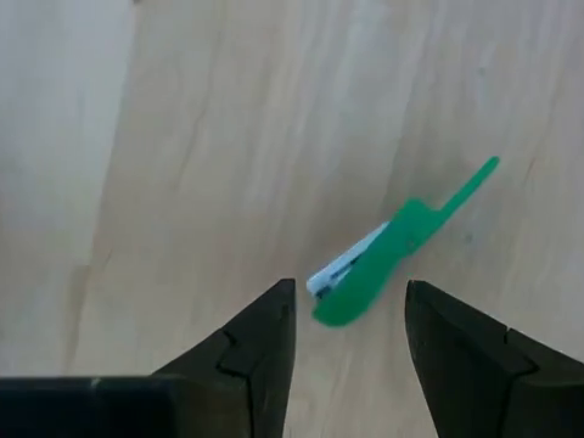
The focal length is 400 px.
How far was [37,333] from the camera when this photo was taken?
14.0 centimetres

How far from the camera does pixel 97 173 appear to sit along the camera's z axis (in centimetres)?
13.4

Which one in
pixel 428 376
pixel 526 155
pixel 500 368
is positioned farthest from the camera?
pixel 526 155

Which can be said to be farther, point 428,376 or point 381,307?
point 381,307

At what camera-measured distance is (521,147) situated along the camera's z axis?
126 mm

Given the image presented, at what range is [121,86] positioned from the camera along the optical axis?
131 mm

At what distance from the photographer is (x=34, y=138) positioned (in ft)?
0.440

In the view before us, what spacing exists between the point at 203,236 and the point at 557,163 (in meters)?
0.121

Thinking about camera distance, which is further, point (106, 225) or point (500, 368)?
point (106, 225)

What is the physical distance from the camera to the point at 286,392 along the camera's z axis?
8.9 centimetres

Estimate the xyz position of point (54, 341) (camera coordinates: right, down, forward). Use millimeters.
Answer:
(-83, 43, 140)

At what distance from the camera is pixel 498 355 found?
6.3cm

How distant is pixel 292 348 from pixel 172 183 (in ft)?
0.229

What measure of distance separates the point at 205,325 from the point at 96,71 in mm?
91

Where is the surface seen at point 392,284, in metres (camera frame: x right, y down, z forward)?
(0.034, 0.022, 0.132)

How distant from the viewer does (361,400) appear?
136 mm
